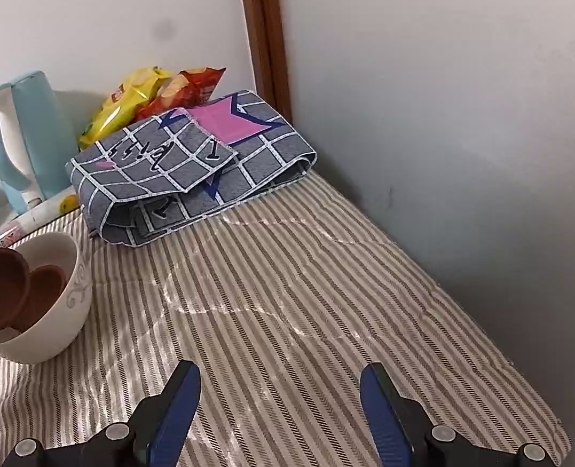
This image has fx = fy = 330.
Subtracting the depth of the spot at (x=340, y=388) from that of the spot at (x=307, y=270) gives 8.2cm.
From the viewpoint of this photo, the spot at (x=356, y=146) is 49.2cm away.
With the spot at (x=517, y=446) set to zero depth, the spot at (x=161, y=313) sits at 10.5cm.
Measured point to point, the spot at (x=275, y=194) and the spot at (x=141, y=322) are 19.5cm apart.
